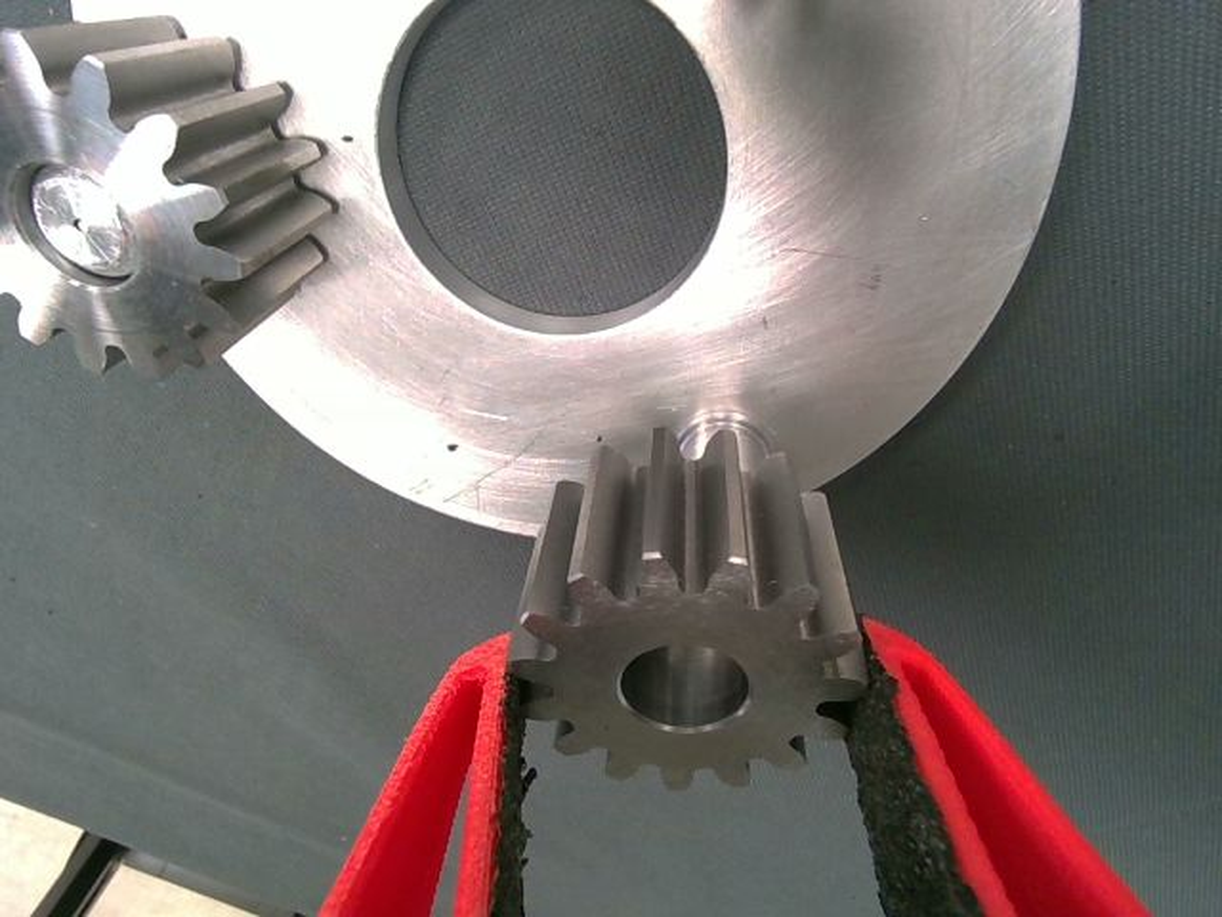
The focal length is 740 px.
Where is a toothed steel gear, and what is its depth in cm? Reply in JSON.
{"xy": [655, 602], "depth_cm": 7.9}
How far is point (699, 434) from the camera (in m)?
0.128
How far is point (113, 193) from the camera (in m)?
0.089
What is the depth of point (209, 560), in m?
0.175
